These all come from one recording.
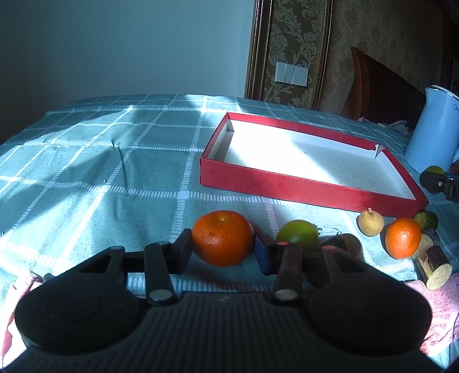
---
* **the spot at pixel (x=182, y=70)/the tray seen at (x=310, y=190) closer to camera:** The tray seen at (x=310, y=190).
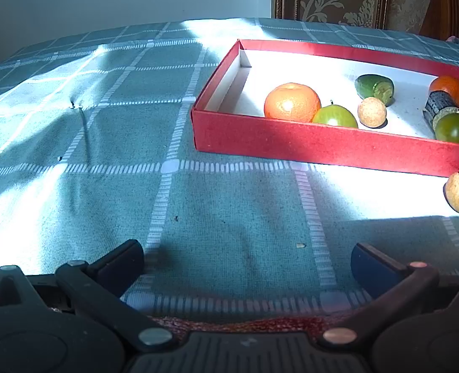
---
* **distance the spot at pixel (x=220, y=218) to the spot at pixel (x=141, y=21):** 76.8 centimeters.
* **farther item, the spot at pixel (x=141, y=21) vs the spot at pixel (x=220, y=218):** The spot at pixel (x=141, y=21).
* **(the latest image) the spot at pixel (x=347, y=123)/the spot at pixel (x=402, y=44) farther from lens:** The spot at pixel (x=402, y=44).
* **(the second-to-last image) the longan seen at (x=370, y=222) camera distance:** 17.6 centimeters.
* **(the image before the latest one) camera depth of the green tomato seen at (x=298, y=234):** 14.7 centimeters.
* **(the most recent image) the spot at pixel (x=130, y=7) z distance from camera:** 71.1 centimeters.
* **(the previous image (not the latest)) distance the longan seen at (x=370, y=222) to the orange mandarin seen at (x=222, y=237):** 15.7 centimeters.
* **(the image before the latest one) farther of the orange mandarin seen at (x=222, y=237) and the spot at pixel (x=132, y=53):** The spot at pixel (x=132, y=53).
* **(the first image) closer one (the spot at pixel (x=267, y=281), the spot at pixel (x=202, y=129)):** The spot at pixel (x=267, y=281).
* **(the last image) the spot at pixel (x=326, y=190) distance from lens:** 19.2 centimeters.
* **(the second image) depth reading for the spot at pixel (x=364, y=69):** 32.3 centimeters.
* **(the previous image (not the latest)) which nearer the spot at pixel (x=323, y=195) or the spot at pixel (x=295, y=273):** The spot at pixel (x=295, y=273).
